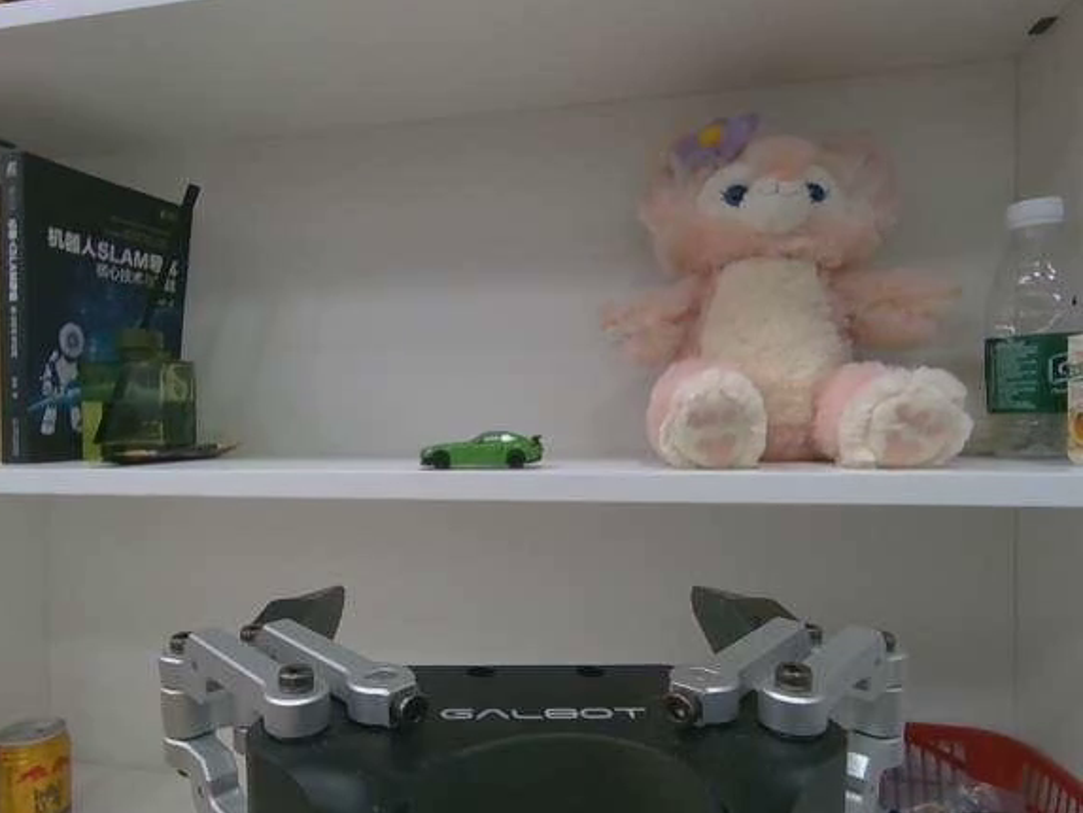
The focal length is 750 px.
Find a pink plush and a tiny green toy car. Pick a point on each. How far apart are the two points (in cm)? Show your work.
Pink plush: at (783, 307), depth ~ 52.4 cm
Tiny green toy car: at (482, 450), depth ~ 48.7 cm
Difference in the image plane ~ 23.5 cm
Depth difference = 52.4 - 48.7 = 3.7 cm
Total distance = sqrt(difference in the image plane**2 + depth difference**2) = sqrt(23.5**2 + 3.7**2) = 23.8 cm
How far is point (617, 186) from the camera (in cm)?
67.9
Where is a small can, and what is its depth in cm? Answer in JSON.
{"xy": [27, 776], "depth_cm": 66.8}
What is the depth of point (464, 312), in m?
0.714
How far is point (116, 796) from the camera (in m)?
0.747
